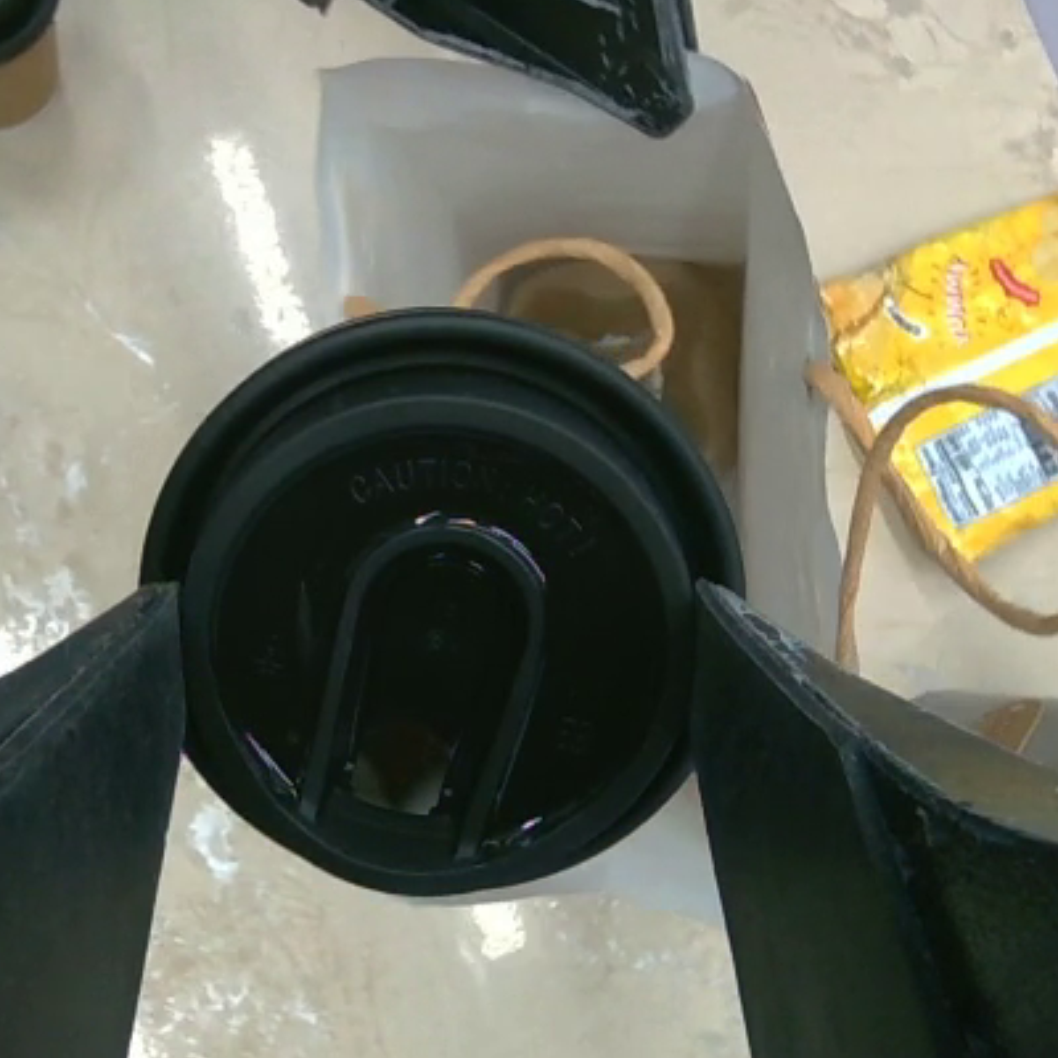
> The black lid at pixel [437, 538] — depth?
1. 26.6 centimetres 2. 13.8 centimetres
2. 13.8 centimetres
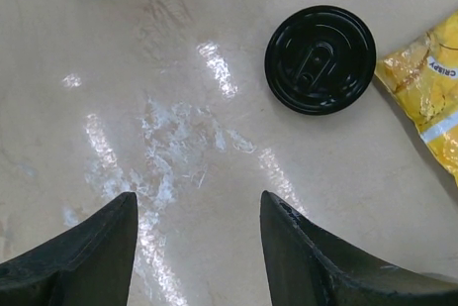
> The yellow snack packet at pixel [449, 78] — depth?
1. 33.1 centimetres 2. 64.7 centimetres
1. 33.1 centimetres
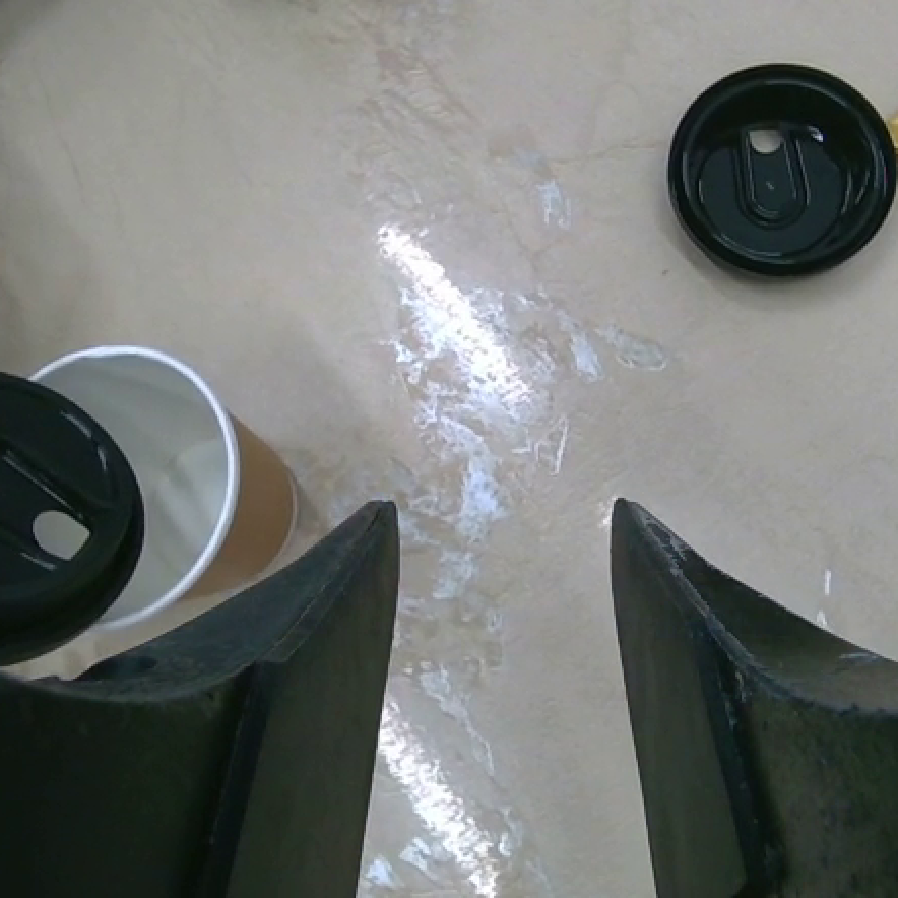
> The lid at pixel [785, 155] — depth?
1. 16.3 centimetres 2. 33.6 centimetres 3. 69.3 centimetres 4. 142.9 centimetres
2. 33.6 centimetres
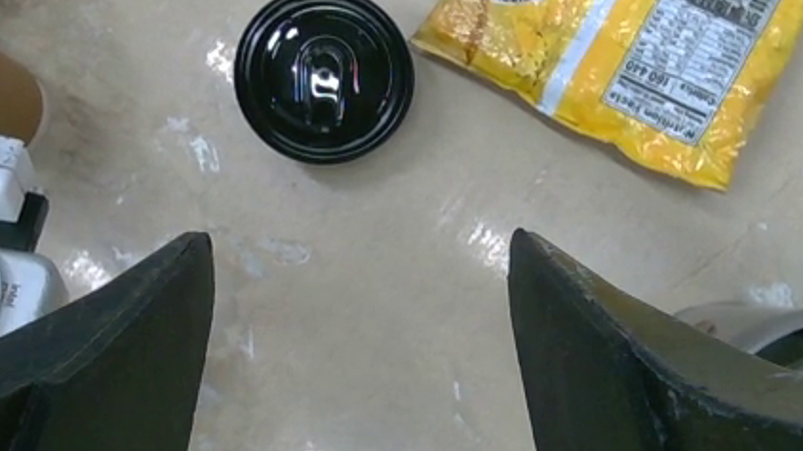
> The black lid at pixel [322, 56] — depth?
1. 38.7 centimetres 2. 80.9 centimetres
1. 38.7 centimetres
